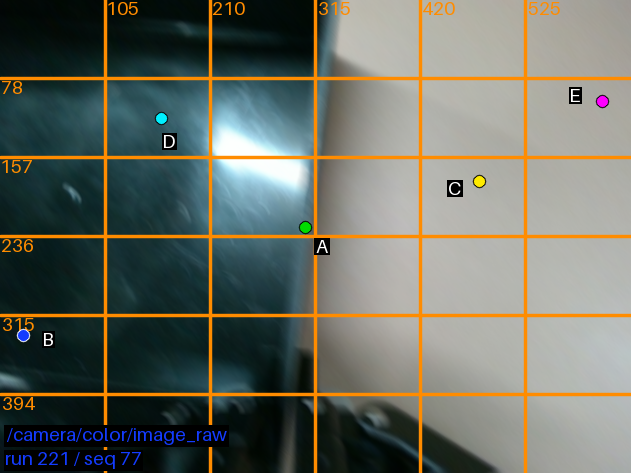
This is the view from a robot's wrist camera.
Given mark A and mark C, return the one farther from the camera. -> Mark C
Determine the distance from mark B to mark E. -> Around 14.0 inches
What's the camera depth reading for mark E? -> Around 8.7 inches
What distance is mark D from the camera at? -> Around 8.5 inches
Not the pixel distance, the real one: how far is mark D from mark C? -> Around 7.4 inches
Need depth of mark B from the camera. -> Around 8.1 inches
